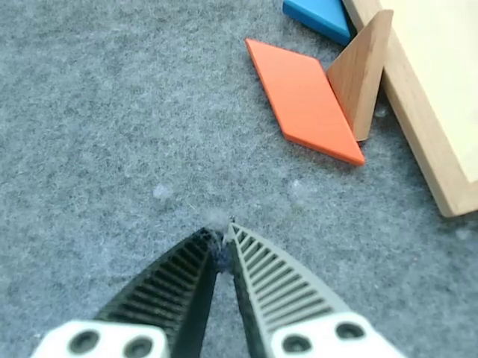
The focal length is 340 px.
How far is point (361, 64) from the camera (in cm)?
13.5
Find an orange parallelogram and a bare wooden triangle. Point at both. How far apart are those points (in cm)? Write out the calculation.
Orange parallelogram: pixel (305, 101), depth ≈ 14.3 cm
Bare wooden triangle: pixel (362, 74), depth ≈ 13.5 cm
Difference across the image ≈ 2.3 cm
Depth difference = 14.3 - 13.5 = 0.8 cm
Total distance = sqrt(difference across the image^2 + depth difference^2) = sqrt(2.3^2 + 0.8^2) = 2.4 cm
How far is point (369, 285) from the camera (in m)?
0.134
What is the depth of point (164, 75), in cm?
17.0
